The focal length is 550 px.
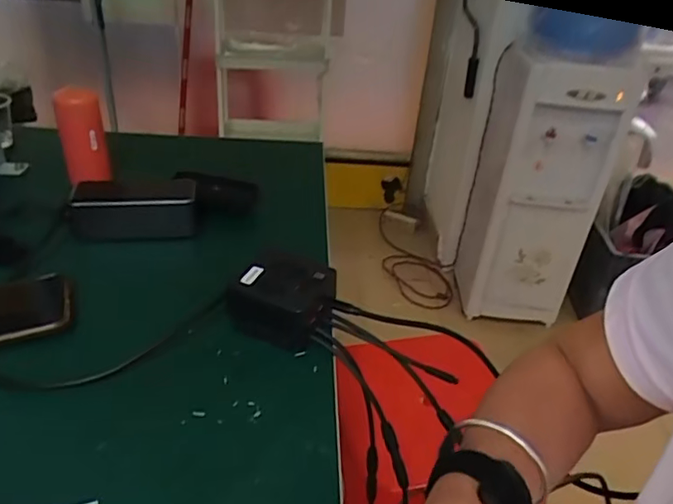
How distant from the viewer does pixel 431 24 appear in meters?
2.220

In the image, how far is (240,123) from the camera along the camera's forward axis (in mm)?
2477

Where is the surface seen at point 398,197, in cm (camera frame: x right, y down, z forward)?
(29.3, -25.8, 259.9)

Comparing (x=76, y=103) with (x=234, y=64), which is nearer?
(x=76, y=103)

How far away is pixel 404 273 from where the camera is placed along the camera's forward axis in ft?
7.094

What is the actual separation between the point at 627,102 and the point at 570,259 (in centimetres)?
51.0

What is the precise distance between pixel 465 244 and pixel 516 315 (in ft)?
1.155

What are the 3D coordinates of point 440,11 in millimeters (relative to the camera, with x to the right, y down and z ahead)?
(393, -911, 2098)

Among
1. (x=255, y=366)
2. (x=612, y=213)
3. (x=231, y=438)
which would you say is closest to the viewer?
(x=231, y=438)

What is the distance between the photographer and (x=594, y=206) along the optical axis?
1.601 meters

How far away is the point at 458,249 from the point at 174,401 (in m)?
1.776

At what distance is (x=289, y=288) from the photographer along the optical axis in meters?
0.481

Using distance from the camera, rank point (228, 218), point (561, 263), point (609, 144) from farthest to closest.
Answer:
point (561, 263)
point (609, 144)
point (228, 218)

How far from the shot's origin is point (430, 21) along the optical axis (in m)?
2.227

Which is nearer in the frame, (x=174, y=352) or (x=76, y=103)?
(x=174, y=352)

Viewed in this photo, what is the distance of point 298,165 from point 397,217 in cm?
158.7

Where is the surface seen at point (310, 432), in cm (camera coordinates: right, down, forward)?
(-2.0, 13.6, 41.6)

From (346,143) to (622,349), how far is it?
7.147 feet

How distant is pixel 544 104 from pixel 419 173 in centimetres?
107.3

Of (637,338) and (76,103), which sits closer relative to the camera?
(637,338)

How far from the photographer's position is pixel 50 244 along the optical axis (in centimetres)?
60.5

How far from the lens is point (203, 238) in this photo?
673mm

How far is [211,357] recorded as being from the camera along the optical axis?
47.8 centimetres
